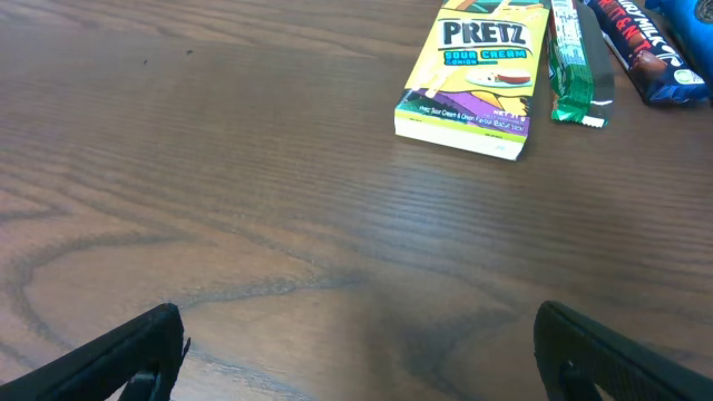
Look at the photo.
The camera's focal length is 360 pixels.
* **lateral and vertical end effector move to the Pretz box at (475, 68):** 7.9 cm right / 5.1 cm up
* **the green packet forward separation from the gripper tips along the gripper's axis:** 18.1 cm
* **the green packet side-to-side offset from the fingertips:** 14.2 cm right
* **the Pretz box along-axis offset from fingertips:** 17.9 cm
